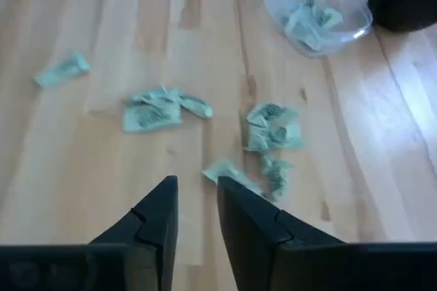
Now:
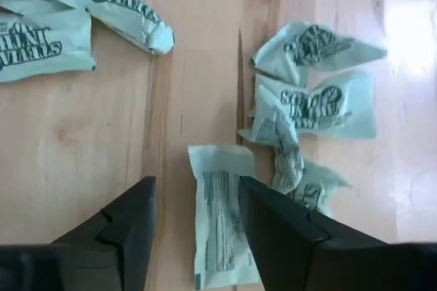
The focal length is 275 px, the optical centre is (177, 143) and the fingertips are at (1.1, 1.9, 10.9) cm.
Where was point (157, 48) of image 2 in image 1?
[207, 115]
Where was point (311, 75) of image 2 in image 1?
[273, 123]
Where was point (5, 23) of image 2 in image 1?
[148, 108]
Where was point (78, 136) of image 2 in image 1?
[176, 152]
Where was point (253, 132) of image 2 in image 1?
[249, 146]
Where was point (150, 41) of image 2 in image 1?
[205, 113]
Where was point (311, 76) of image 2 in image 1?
[272, 124]
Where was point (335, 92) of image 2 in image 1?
[283, 130]
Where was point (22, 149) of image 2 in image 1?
[154, 156]
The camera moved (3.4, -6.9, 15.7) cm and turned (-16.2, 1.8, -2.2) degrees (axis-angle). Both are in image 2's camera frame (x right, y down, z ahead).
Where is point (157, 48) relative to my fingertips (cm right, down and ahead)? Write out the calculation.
Same point in image 1: (207, 115)
Lens distortion: small
Corrected for the turn = (207, 115) rotated by (16.2, -1.8, 2.2) degrees = (203, 33)
Disparity in x = 203 − 157 = 46 px
Pixels from centre = 203 − 177 = 26 px
Depth = (focal length × move right − pixels from centre × move ahead) ÷ disparity = (275 × 3.4 − 26 × 15.7) ÷ 46 = (935 − 408.2) ÷ 46 = 526.8 ÷ 46 = 11.5 cm
Right of the camera = (x − centre x) × depth ÷ focal length = (157 − 177) × 11.5 ÷ 275 = -0.8 cm
Down from the camera = (y − centre y) × depth ÷ focal length = (48 − 143) × 11.5 ÷ 275 = -4.0 cm
Offset = (right, down, depth) − fingertips = (-0.8, -4.0, 11.5) − (1.1, 1.9, 10.9) = (-1.9, -5.9, 0.6) cm
Between the fingers? no
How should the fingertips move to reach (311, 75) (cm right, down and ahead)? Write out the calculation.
Same point in image 1: (273, 123)
Lens distortion: small
Corrected for the turn = (273, 123) rotated by (16.2, -1.8, 2.2) degrees = (271, 46)
Disparity in x = 271 − 311 = -40 px
Pixels from centre = 271 − 177 = 94 px
Depth = (focal length × move right − pixels from centre × move ahead) ÷ disparity = (275 × 3.4 − 94 × 15.7) ÷ (-40) = (935 − 1475.8) ÷ (-40) = -540.8 ÷ (-40) = 13.5 cm
Right of the camera = (x − centre x) × depth ÷ focal length = (311 − 177) × 13.5 ÷ 275 = 6.6 cm
Down from the camera = (y − centre y) × depth ÷ focal length = (75 − 143) × 13.5 ÷ 275 = -3.3 cm
Offset = (right, down, depth) − fingertips = (6.6, -3.3, 13.5) − (1.1, 1.9, 10.9) = (5.5, -5.2, 2.6) cm
Between the fingers? no
